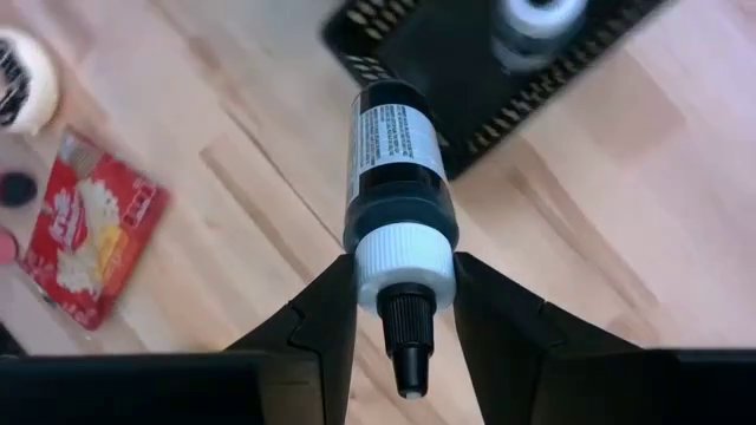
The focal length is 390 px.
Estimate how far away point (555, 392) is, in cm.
5.7
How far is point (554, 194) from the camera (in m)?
0.243
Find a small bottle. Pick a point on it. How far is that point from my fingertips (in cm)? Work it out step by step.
Where the fingertips would meet: pixel (414, 274), depth ≈ 10.9 cm
Small bottle: pixel (399, 223), depth ≈ 10.0 cm
Forward = object depth − fingertip depth = 10.0 − 10.9 = -0.9 cm
Right of the fingertips ≈ -0.5 cm
Down from the fingertips ≈ -1.5 cm
Total distance = √(forward² + right² + down²) = √((-0.9)² + (-0.5)² + (-1.5)²) = 1.8 cm
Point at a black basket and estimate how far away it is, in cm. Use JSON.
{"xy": [416, 41], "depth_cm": 24.3}
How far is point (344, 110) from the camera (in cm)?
26.7
